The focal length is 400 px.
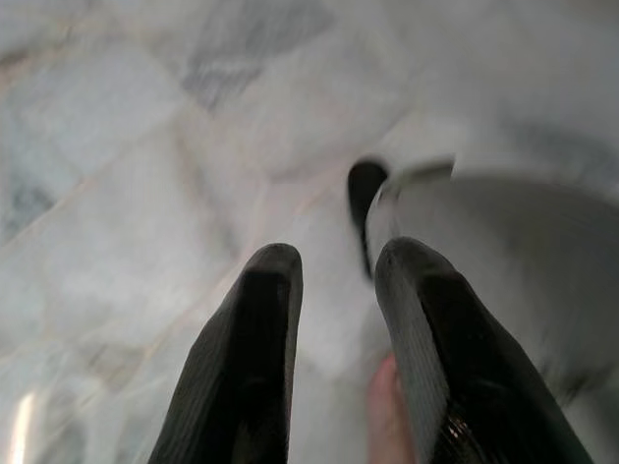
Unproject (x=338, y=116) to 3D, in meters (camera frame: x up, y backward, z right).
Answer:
(0.180, -0.620, 0.045)

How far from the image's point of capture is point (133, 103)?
2.133 feet

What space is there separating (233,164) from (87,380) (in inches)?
17.91

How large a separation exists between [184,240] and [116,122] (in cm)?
22.5

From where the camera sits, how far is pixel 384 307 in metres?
0.102

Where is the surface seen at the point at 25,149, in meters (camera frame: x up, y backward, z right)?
(0.140, -0.675, -0.485)

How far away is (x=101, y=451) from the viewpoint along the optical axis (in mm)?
694

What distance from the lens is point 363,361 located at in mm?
640

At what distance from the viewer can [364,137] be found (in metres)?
0.618

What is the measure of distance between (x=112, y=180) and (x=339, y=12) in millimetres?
456

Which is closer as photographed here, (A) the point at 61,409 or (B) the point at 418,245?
(B) the point at 418,245

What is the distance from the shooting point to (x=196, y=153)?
2.116ft

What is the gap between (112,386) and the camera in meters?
0.686

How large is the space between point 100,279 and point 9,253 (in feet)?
0.574

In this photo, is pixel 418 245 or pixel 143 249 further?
pixel 143 249

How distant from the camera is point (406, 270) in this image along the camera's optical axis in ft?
0.267

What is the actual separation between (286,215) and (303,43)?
0.886ft

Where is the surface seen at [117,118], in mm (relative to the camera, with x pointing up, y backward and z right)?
(188, -655, -318)

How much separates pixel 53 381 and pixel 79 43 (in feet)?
1.907

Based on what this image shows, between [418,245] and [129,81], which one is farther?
[129,81]

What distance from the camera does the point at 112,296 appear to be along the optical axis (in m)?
0.676
